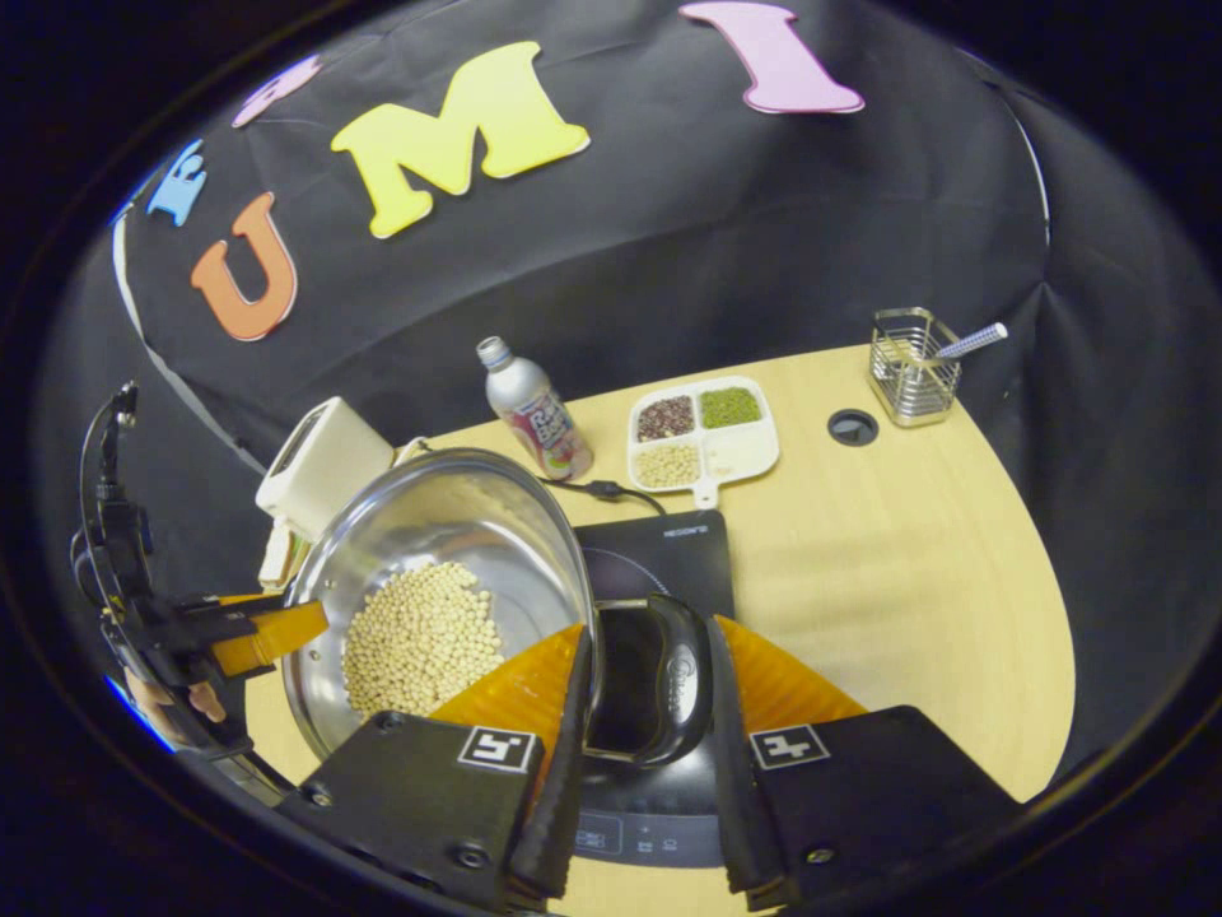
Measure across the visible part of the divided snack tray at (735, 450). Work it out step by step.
True span ≈ 16.0 cm
Edges: (627, 460), (774, 429)
Span in pixels = sqrt((774 - 627)^2 + (460 - 429)^2) = 150 px
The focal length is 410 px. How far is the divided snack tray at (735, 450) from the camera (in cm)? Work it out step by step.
Distance = focal length * true span / span in pixels = 410 * 16.0 / 150 = 43.7 cm
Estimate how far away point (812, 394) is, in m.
0.437
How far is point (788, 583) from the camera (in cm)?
30.1
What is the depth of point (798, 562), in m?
0.311
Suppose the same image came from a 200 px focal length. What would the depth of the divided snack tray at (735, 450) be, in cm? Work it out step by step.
Distance = focal length * true span / span in pixels = 200 * 16.0 / 150 = 21.3 cm
